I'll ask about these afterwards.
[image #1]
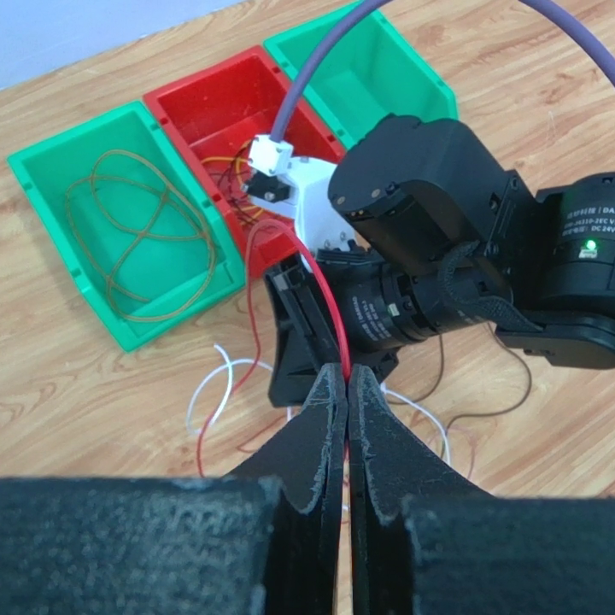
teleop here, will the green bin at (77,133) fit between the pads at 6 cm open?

No

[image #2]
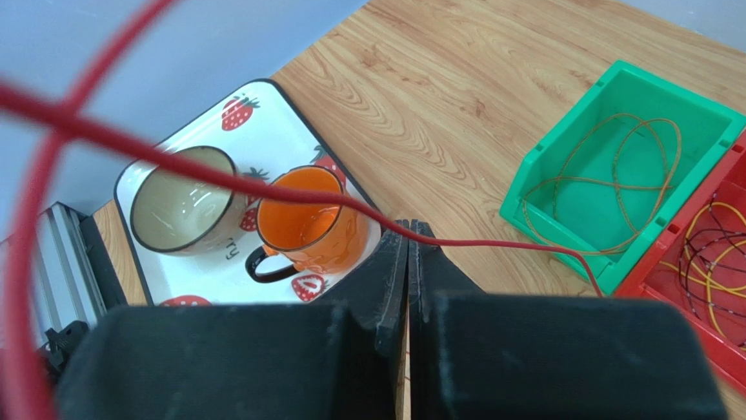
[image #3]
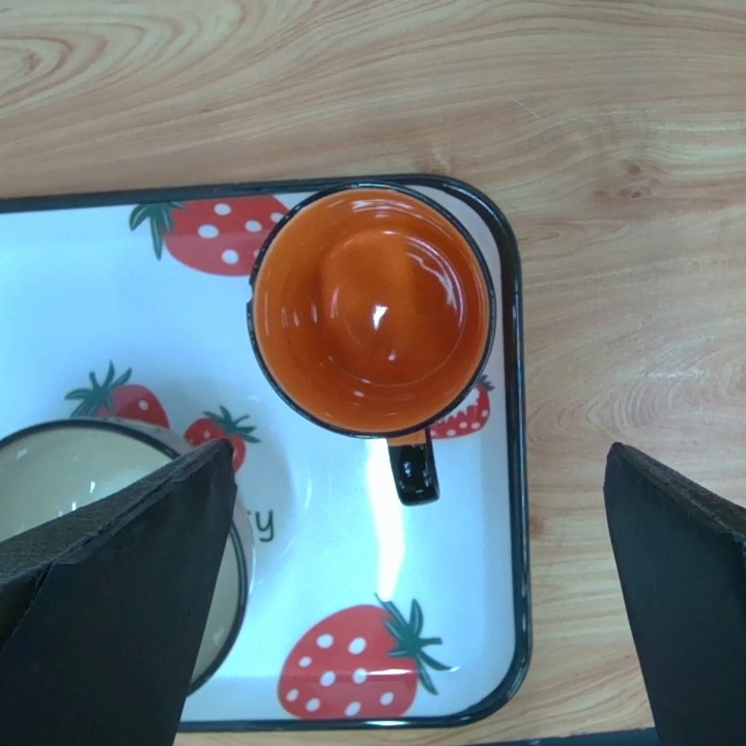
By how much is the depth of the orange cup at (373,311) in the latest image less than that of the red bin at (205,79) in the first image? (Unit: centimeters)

18.3 cm

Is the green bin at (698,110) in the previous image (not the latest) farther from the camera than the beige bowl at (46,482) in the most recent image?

Yes

